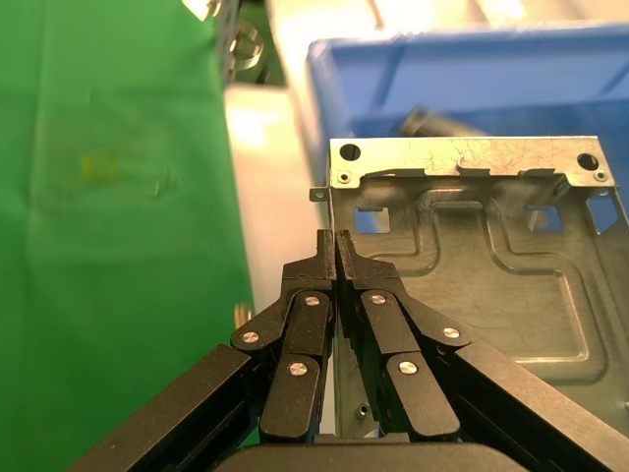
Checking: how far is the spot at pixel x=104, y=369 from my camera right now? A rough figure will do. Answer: It's 45 cm away.
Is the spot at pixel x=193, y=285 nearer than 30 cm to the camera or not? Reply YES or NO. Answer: NO
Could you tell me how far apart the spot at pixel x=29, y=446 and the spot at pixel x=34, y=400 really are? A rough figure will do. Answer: The distance is about 4 cm.
